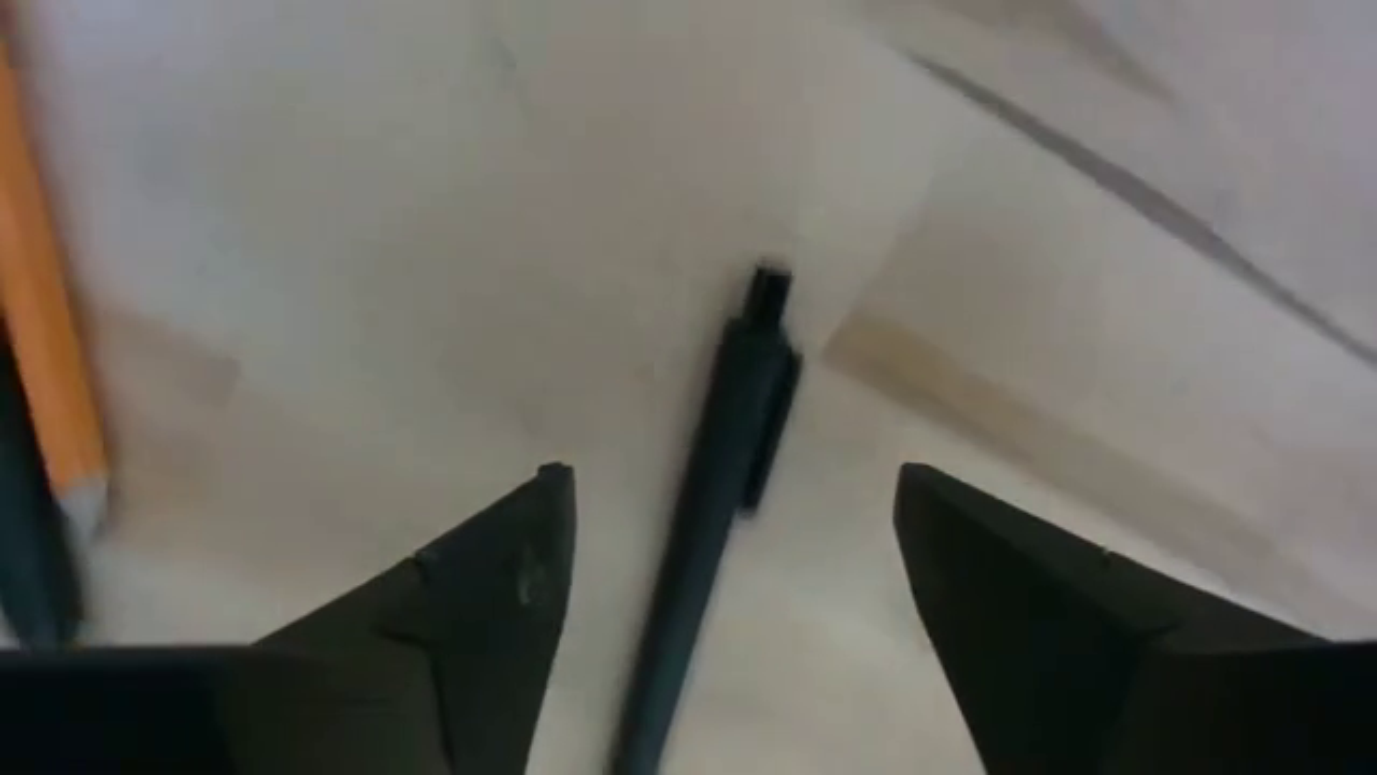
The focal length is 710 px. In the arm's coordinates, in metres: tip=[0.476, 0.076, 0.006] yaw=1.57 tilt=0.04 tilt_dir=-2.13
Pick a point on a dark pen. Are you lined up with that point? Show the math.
Dark pen: at (711, 506)
Going straight down, the gripper lands at: (750, 476)
Gap right in the picture ≈ -0.006 m
Gap up in the picture ≈ -0.006 m
Picture right, in the arm's axes = (cos(yaw), sin(yaw)) = (cos(1.57), sin(1.57)) = (0.001, 1.000)
Picture up, in the arm's axes = (-sin(yaw), cos(yaw)) = (-1.000, 0.001)
Move = gap right × picture right + gap up × picture up = -0.006 × (0.001, 1.000) + (-0.006) × (-1.000, 0.001) = (0.006, -0.006) m
Goal = tip + move = (0.476, 0.076) + (0.006, -0.006) = (0.482, 0.070) m
Distance to move = √(0.006² + (-0.006)²) = 0.008 m
Lined up (within 0.02 m)? 0.008 < 0.02, so yes
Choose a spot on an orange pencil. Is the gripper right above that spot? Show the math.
Orange pencil: at (46, 369)
Going straight down, the gripper lands at: (750, 476)
Gap right in the picture ≈ -0.108 m
Gap up in the picture ≈ 0.021 m
Picture right, in the arm's axes = (cos(yaw), sin(yaw)) = (cos(1.57), sin(1.57)) = (0.001, 1.000)
Picture up, in the arm's axes = (-sin(yaw), cos(yaw)) = (-1.000, 0.001)
Move = gap right × picture right + gap up × picture up = -0.108 × (0.001, 1.000) + 0.021 × (-1.000, 0.001) = (-0.021, -0.108) m
Goal = tip + move = (0.476, 0.076) + (-0.021, -0.108) = (0.455, -0.032) m
Distance to move = √((-0.021)² + (-0.108)²) = 0.110 m
Lined up (within 0.02 m)? 0.110 ≥ 0.02, so no
